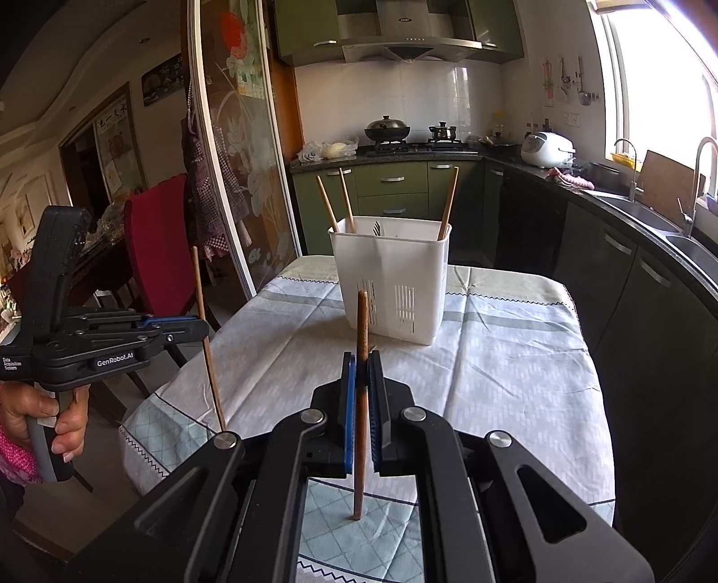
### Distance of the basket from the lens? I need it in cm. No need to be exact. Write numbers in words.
Thirty-one centimetres

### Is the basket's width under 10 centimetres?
No

